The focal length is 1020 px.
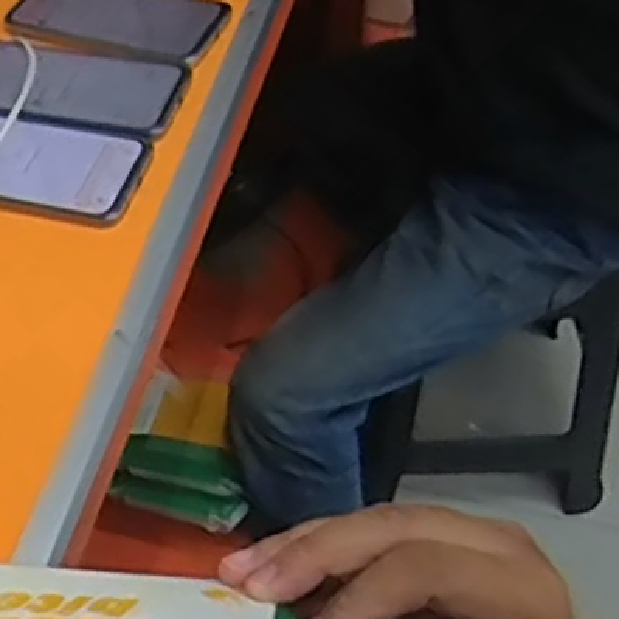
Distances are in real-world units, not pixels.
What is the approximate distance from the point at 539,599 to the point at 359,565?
0.062m

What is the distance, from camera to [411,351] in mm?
1046

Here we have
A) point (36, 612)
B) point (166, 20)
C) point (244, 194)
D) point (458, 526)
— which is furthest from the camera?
point (244, 194)

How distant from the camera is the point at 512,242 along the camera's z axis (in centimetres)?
104.3

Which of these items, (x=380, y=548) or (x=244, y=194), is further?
(x=244, y=194)

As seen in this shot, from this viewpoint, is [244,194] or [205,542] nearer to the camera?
[205,542]

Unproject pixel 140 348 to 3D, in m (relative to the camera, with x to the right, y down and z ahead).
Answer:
(-0.101, 0.023, 0.600)

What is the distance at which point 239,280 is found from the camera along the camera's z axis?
1.482m

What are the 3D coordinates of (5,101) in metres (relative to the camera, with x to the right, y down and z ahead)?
(-0.217, -0.148, 0.702)

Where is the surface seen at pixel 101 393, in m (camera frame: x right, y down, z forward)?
(-0.120, 0.048, 0.578)

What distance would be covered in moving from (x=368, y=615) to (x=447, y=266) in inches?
29.03

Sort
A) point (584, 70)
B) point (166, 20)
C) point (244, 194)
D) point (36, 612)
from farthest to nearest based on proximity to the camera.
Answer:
point (244, 194) → point (584, 70) → point (166, 20) → point (36, 612)

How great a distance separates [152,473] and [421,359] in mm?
335

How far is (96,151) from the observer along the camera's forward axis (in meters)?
0.682

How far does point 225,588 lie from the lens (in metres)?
0.343

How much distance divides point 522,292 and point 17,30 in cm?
56.9

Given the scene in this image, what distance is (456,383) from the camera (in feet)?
5.753

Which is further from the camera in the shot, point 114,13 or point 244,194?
point 244,194

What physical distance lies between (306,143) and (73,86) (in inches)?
29.42

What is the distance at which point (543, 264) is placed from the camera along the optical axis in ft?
3.456

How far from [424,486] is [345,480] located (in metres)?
0.375

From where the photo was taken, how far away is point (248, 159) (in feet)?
4.850

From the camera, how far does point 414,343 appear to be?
3.415 ft
